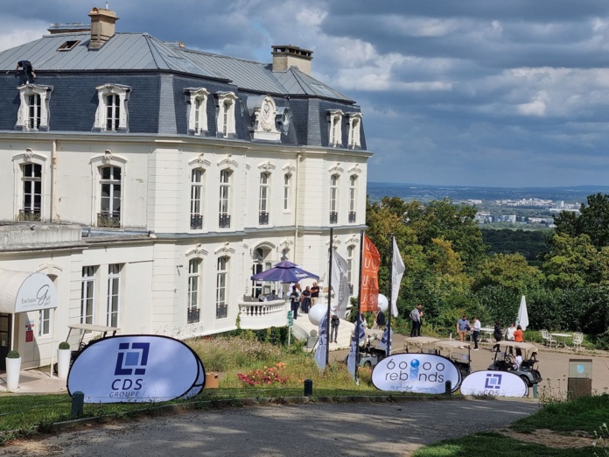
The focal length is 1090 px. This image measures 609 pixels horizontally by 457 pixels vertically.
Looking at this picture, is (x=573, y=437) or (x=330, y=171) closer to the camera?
(x=573, y=437)

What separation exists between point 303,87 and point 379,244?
16.8 meters

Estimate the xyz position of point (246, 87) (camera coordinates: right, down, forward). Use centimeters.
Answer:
(-237, -575, 4416)

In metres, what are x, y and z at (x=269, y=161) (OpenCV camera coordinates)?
(-1.44, -2.72, 44.12)

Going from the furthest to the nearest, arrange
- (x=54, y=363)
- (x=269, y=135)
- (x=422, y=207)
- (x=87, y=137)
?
(x=422, y=207) → (x=269, y=135) → (x=87, y=137) → (x=54, y=363)

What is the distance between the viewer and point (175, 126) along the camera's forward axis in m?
35.5

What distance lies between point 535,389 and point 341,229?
18.8 metres

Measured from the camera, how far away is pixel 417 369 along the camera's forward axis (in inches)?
1025

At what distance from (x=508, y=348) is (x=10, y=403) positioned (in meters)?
22.1

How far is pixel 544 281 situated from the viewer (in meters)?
60.2

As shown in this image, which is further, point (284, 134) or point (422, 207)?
point (422, 207)

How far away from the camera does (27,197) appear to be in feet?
125

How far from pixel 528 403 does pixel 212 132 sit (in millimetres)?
16294

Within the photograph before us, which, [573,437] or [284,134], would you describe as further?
[284,134]

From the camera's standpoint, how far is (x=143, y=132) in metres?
35.5

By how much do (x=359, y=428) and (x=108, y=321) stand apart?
1800cm

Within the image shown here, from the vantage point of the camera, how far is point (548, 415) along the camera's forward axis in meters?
19.3

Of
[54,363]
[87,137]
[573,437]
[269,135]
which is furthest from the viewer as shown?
[269,135]

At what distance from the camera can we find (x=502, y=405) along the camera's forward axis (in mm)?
23828

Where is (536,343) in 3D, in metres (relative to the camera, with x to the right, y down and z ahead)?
(9.45, 4.68, 44.19)

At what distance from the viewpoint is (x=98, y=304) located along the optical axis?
33219 millimetres

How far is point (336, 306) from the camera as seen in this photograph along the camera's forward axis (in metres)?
33.7

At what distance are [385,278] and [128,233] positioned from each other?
79.0ft
